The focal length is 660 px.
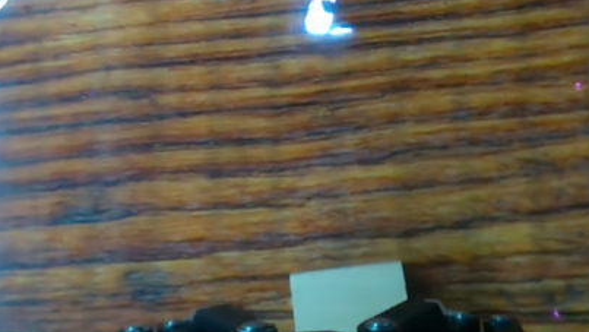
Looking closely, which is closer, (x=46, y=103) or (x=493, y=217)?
(x=493, y=217)

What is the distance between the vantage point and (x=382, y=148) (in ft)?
1.36

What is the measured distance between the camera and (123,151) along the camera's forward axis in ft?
1.45

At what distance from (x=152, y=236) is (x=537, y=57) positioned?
26.9 cm

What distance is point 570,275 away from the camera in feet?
1.28

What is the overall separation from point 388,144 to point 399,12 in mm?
87

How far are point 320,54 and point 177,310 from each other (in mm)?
185

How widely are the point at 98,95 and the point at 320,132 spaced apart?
0.498 ft

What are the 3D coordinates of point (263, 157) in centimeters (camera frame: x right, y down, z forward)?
(-2.0, -0.6, 42.6)

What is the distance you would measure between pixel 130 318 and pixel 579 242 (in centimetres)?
27.9

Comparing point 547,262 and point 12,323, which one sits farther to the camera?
point 12,323

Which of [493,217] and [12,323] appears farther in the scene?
[12,323]

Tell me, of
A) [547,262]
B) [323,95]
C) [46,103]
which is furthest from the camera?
[46,103]

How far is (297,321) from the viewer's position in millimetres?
357

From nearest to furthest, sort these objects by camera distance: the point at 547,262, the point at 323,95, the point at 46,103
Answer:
the point at 547,262, the point at 323,95, the point at 46,103

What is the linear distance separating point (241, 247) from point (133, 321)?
0.08m

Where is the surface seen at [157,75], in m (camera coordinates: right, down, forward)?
(-0.091, -0.061, 0.443)

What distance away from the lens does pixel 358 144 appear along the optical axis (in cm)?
41.7

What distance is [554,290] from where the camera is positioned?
1.282 feet

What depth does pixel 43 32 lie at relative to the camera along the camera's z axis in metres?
0.46

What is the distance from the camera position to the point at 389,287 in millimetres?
347

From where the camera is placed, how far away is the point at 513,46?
1.343ft

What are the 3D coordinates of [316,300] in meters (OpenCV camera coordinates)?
(0.012, 0.071, 0.355)
